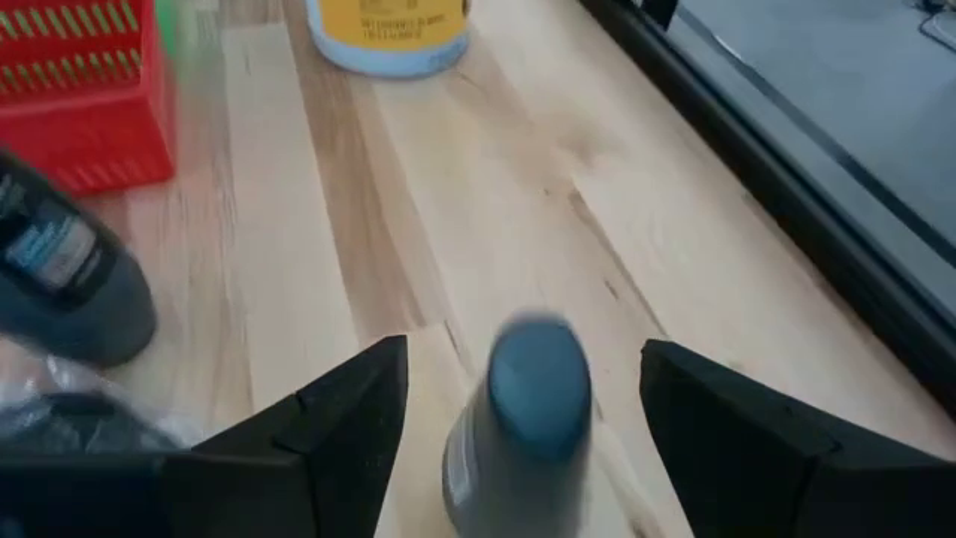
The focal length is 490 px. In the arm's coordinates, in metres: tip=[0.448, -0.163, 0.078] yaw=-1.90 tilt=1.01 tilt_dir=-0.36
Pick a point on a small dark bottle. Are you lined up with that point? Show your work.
Small dark bottle: at (519, 419)
Where the gripper would land if lowered straight down: (525, 354)
Error right in the picture ~ -0.004 m
Error up in the picture ~ -0.022 m
Picture right, in the arm's axes = (cos(yaw), sin(yaw)) = (cos(-1.90), sin(-1.90)) = (-0.323, -0.946)
Picture up, in the arm's axes = (-sin(yaw), cos(yaw)) = (0.946, -0.323)
Move = error right * picture right + error up * picture up = -0.004 * (-0.323, -0.946) + (-0.022) * (0.946, -0.323) = (-0.020, 0.011) m
Target = tip + move = (0.448, -0.163) + (-0.020, 0.011) = (0.428, -0.152) m
Distance to move = sqrt((-0.020)**2 + 0.011**2) = 0.023 m
Lined up (within 0.02 m)? 0.023 >= 0.02, so no
